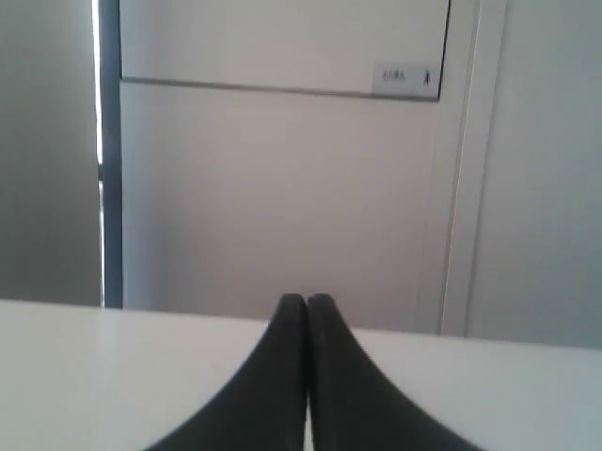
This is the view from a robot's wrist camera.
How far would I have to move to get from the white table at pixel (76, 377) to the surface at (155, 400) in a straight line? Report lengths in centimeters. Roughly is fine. 10 cm.
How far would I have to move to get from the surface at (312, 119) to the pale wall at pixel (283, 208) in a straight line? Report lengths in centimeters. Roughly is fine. 17 cm.
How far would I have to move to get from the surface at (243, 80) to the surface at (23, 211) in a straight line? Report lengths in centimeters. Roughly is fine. 49 cm.
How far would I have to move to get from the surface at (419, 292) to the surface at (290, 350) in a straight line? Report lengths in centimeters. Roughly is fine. 82 cm.
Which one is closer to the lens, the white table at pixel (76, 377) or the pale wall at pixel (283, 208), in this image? The white table.
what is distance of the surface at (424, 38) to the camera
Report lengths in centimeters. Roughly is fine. 79 cm.
